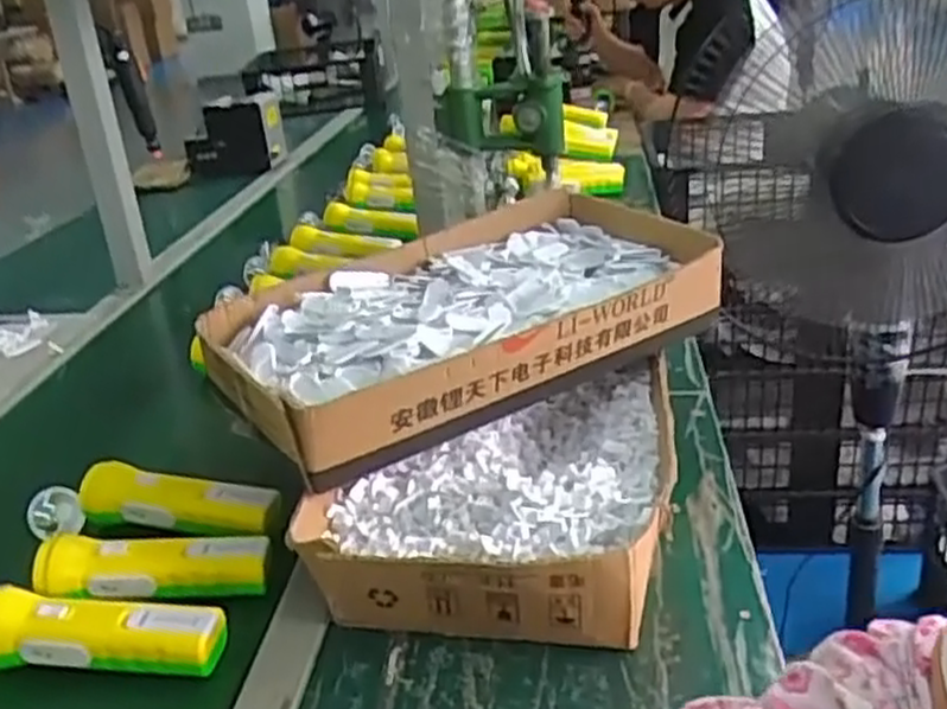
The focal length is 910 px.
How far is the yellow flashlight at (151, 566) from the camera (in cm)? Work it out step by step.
Edges: (32, 566), (269, 568)
Actual span ~ 17.6 cm
Span in the image = sqrt((269 - 32)**2 + (568 - 566)**2) = 237 px
Depth = focal length * actual span / span in the image = 910 * 17.6 / 237 = 67.6 cm
